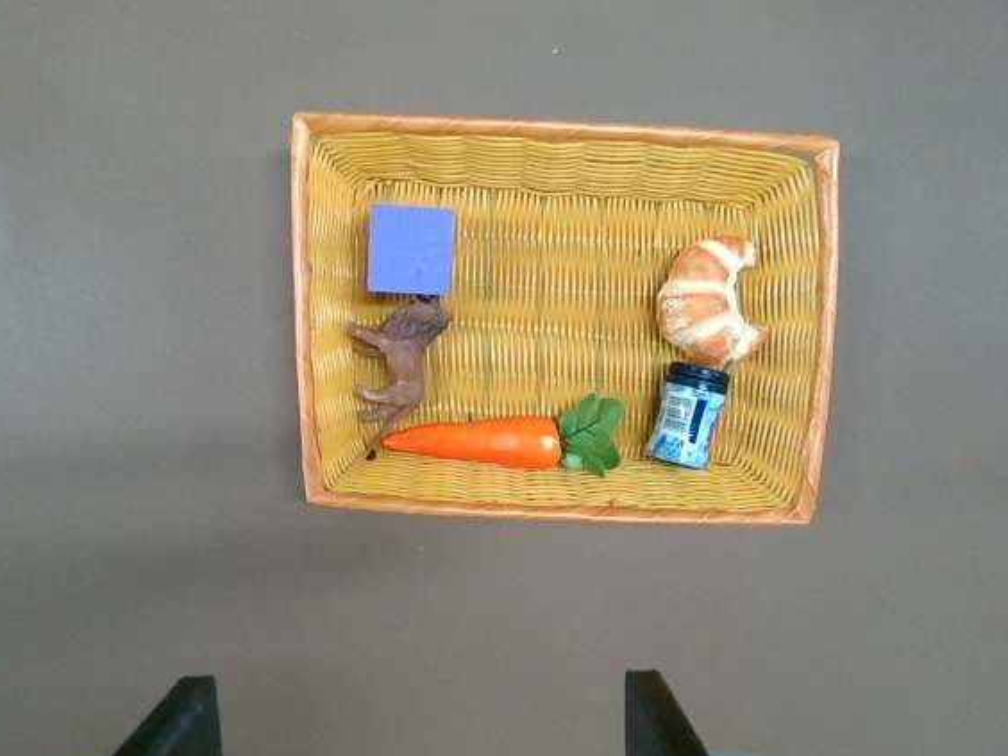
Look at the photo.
### If a report wrongly lists one of the yellow basket at pixel <576, 215> or the small can at pixel <694, 392> as the larger, which one does it list?
A. the yellow basket
B. the small can
B. the small can

### Taking image rows numbered from the top, is the row of the croissant at pixel <703, 322> minus the row of the carrot at pixel <576, 438> negative or positive?
A. negative
B. positive
A. negative

